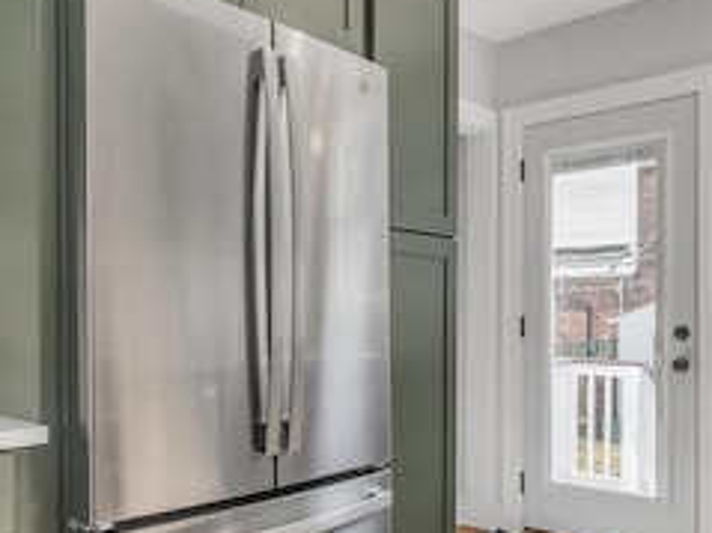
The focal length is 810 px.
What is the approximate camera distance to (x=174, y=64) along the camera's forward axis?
1.69 meters

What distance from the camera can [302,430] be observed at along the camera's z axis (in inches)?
75.0

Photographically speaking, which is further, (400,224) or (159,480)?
(400,224)

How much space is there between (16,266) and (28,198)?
14cm

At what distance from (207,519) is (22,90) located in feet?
3.13

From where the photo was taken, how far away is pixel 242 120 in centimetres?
182

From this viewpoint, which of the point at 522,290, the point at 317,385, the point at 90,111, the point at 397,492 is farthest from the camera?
the point at 522,290

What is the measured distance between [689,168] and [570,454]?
1.44m

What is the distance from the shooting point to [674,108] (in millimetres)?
3733

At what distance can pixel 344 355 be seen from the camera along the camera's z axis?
6.76 feet

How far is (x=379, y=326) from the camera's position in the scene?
2.20 m

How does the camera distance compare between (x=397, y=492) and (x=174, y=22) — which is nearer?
(x=174, y=22)

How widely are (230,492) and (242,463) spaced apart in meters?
0.07

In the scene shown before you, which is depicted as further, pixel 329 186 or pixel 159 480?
pixel 329 186

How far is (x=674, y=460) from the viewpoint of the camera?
363 centimetres

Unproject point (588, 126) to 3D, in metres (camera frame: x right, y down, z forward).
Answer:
(1.08, -0.64, 3.98)

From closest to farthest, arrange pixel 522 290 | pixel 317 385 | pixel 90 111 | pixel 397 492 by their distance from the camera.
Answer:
pixel 90 111 < pixel 317 385 < pixel 397 492 < pixel 522 290

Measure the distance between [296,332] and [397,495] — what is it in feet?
2.77

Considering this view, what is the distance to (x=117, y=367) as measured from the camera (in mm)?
1547

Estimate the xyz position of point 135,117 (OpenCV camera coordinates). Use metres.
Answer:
(-0.44, -0.29, 1.62)

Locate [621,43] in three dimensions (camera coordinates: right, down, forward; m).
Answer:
(1.20, -1.01, 3.93)

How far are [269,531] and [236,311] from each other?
0.50 m

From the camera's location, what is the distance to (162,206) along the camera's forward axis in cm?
165
